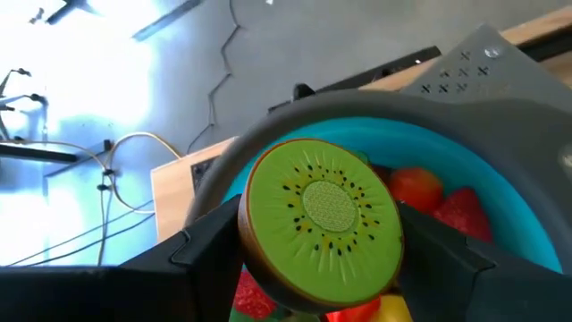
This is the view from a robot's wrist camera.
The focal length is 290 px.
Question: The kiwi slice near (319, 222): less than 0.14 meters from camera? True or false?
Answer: true

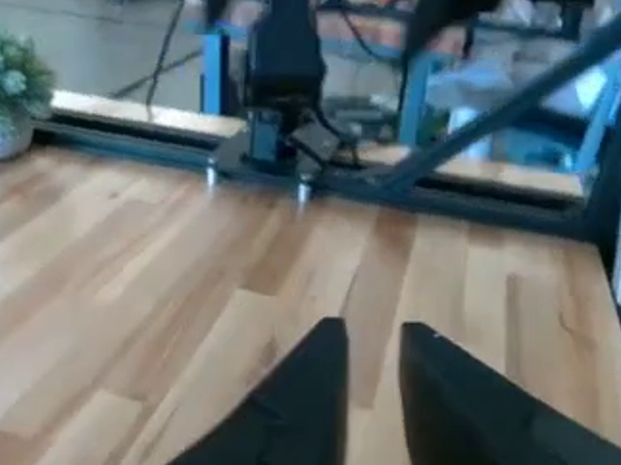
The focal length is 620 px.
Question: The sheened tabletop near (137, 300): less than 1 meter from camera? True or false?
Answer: true

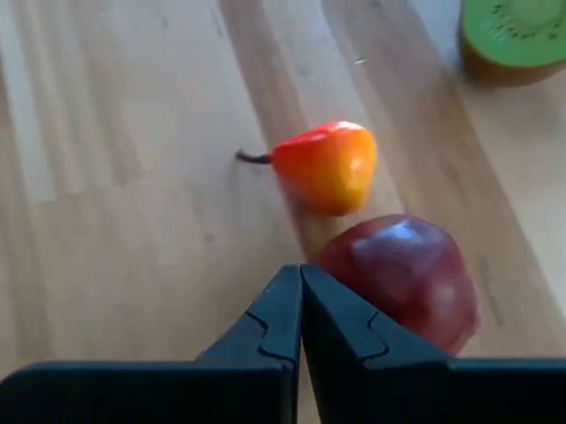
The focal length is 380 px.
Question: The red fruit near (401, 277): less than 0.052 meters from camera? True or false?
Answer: false

